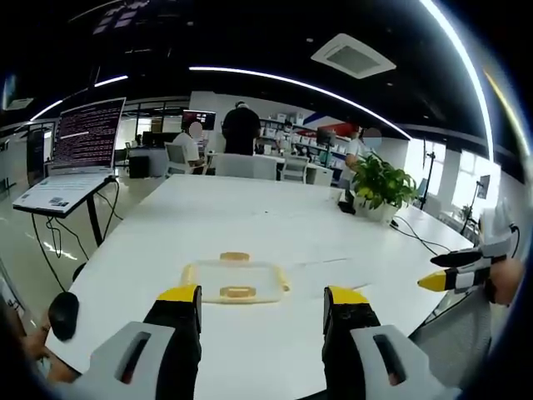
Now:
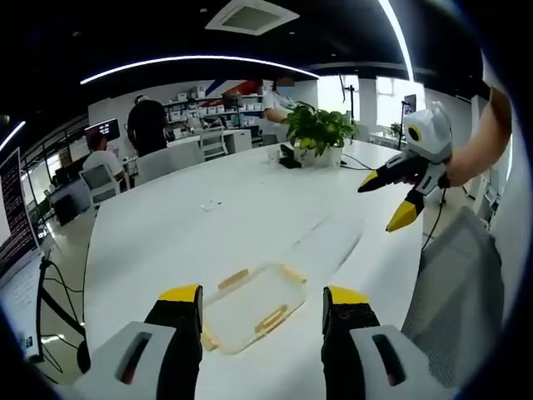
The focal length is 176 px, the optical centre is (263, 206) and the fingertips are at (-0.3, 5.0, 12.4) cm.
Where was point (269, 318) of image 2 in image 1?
[236, 289]
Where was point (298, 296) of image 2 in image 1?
[275, 295]
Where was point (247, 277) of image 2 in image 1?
[246, 262]
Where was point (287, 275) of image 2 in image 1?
[276, 278]
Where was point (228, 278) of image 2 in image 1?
[231, 252]
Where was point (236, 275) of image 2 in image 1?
[239, 254]
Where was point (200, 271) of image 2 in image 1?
[217, 246]
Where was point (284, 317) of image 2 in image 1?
[252, 300]
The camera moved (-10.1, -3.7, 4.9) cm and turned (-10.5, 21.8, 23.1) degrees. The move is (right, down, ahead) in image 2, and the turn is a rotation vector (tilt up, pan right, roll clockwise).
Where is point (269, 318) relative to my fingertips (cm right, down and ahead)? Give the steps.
Match in image 1: (236, 289)
Lens distortion: large, but it mostly cancels out here
With the camera's turn undone = (236, 289) rotated by (10.5, -21.8, -23.1) degrees = (198, 276)
Parallax in x = 198 - 269 = -71 px
Pixels from centre = 198 - 263 = -65 px
Depth = (focal length * move right - pixels from centre * move ahead) / parallax = (176 * (-10.1) - (-65) * 4.9) / (-71) = (-1777.6 - (-318.5)) / (-71) = -1459.1 / (-71) = 20.6 cm
Right of the camera ≈ 0.8 cm
Down from the camera ≈ 15.4 cm
From the fingertips = (right, down, depth) - fingertips = (0.8, 15.4, 20.6) - (-0.3, 5.0, 12.4) = (1.1, 10.4, 8.2) cm
Would the fingertips close on that exact spot? no
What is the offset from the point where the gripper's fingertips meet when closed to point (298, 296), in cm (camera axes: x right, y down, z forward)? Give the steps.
Match in image 1: (275, 295)
Lens distortion: large, but it mostly cancels out here
With the camera's turn undone = (275, 295) rotated by (10.5, -21.8, -23.1) degrees = (236, 261)
Parallax in x = 236 - 298 = -62 px
Pixels from centre = 236 - 263 = -27 px
Depth = (focal length * move right - pixels from centre * move ahead) / parallax = (176 * (-10.1) - (-27) * 4.9) / (-62) = (-1777.6 - (-132.3)) / (-62) = -1645.3 / (-62) = 26.5 cm
Right of the camera ≈ 5.9 cm
Down from the camera ≈ 15.1 cm
From the fingertips = (right, down, depth) - fingertips = (5.9, 15.1, 26.5) - (-0.3, 5.0, 12.4) = (6.2, 10.1, 14.1) cm
Would the fingertips close on that exact spot? no
